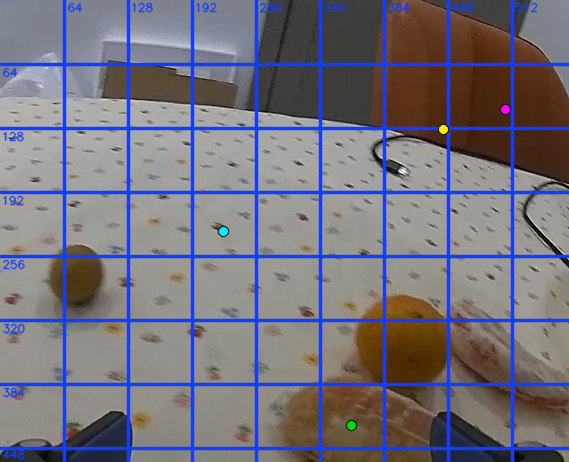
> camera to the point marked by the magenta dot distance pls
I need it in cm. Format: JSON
{"estimate_cm": 68.9}
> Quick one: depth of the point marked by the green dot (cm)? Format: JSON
{"estimate_cm": 16.4}
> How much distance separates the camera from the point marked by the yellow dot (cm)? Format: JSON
{"estimate_cm": 63.2}
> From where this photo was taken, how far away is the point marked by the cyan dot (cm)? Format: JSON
{"estimate_cm": 28.0}
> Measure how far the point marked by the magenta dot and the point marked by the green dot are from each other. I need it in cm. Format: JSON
{"estimate_cm": 66.8}
